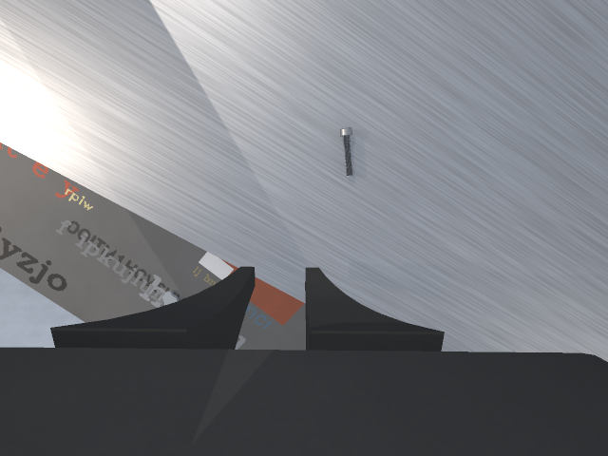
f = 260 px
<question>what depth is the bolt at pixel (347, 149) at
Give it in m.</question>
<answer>~0.132 m</answer>
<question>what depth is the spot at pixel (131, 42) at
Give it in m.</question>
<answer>~0.124 m</answer>
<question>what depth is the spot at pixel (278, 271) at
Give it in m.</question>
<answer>~0.154 m</answer>
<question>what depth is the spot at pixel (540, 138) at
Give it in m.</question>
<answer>~0.135 m</answer>
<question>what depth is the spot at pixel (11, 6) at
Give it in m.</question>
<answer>~0.120 m</answer>
